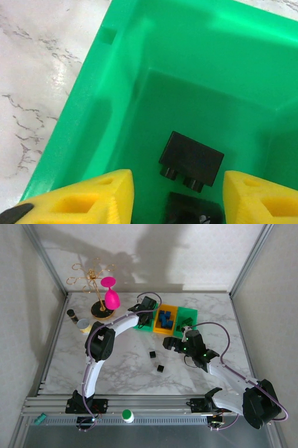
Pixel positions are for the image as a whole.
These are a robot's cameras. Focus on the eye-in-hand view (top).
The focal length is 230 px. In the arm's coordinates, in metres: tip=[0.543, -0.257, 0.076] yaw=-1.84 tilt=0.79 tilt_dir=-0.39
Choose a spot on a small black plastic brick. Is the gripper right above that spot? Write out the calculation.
Small black plastic brick: at (191, 161)
Going straight down, the gripper lands at: (171, 180)
Offset right in the picture ~ 0.010 m
Offset up in the picture ~ 0.010 m
Picture right, in the arm's axes = (cos(yaw), sin(yaw)) = (cos(-1.84), sin(-1.84)) = (-0.266, -0.964)
Picture up, in the arm's axes = (-sin(yaw), cos(yaw)) = (0.964, -0.266)
Move = offset right * picture right + offset up * picture up = 0.010 * (-0.266, -0.964) + 0.010 * (0.964, -0.266) = (0.007, -0.012) m
Goal = tip + move = (0.543, -0.257) + (0.007, -0.012) = (0.550, -0.269) m
Length of the move = sqrt(0.007**2 + (-0.012)**2) = 0.014 m
Lined up (within 0.02 m)? 0.014 < 0.02, so yes
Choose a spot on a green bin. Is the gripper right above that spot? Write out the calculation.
Green bin: at (95, 106)
Going straight down, the gripper lands at: (171, 180)
Offset right in the picture ~ -0.033 m
Offset up in the picture ~ 0.027 m
Picture right, in the arm's axes = (cos(yaw), sin(yaw)) = (cos(-1.84), sin(-1.84)) = (-0.266, -0.964)
Picture up, in the arm's axes = (-sin(yaw), cos(yaw)) = (0.964, -0.266)
Move = offset right * picture right + offset up * picture up = -0.033 * (-0.266, -0.964) + 0.027 * (0.964, -0.266) = (0.035, 0.025) m
Goal = tip + move = (0.543, -0.257) + (0.035, 0.025) = (0.578, -0.232) m
Length of the move = sqrt(0.035**2 + 0.025**2) = 0.043 m
Lined up (within 0.02 m)? 0.043 >= 0.02, so no
